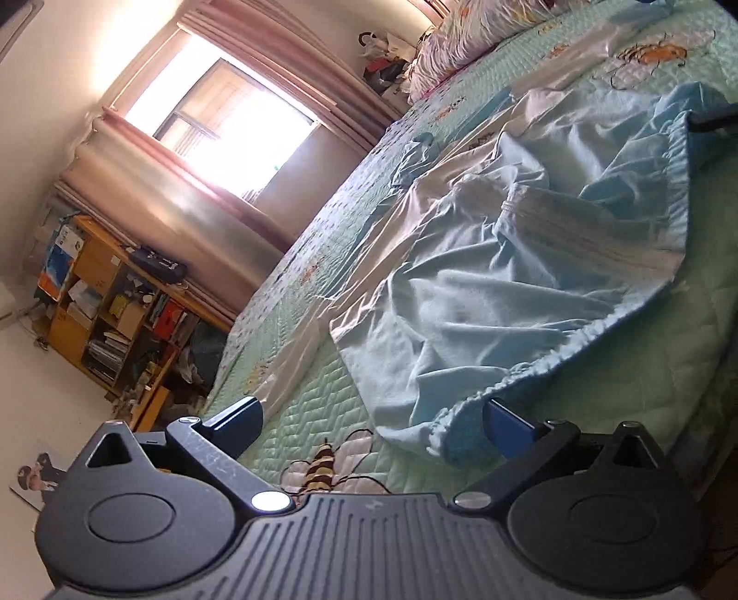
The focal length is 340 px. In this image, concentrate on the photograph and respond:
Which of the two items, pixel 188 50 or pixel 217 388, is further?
pixel 188 50

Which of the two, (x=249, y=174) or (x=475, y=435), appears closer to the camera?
(x=475, y=435)

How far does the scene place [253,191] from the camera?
2443 mm

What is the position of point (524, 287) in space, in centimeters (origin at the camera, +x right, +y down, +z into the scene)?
(8.9, -1.9, 19.1)

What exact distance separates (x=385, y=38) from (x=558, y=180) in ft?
8.99

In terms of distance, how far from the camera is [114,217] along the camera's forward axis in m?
1.97

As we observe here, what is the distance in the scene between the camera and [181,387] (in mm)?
2110

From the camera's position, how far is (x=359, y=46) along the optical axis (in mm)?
2156

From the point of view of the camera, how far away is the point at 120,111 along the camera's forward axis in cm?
181.5

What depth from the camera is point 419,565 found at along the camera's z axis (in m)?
0.05

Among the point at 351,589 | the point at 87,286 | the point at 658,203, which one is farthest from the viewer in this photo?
the point at 87,286

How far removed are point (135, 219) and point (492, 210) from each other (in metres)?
2.63

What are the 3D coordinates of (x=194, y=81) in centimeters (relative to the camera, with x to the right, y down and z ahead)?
(-171.7, -227.8, 239.1)

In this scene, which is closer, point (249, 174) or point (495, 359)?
point (495, 359)

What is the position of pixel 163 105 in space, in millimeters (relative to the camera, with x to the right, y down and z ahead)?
(-1943, -1981, 2292)

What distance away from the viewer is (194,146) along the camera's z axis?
8.697 feet

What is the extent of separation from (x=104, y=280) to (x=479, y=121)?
7.964ft

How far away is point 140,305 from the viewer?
1.99 m

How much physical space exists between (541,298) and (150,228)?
264.2cm

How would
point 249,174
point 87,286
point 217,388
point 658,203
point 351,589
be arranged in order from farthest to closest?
point 249,174 → point 87,286 → point 217,388 → point 658,203 → point 351,589

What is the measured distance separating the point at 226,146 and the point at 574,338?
3.33 m

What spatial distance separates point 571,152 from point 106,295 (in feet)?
8.51

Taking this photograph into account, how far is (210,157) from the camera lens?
105.45 inches
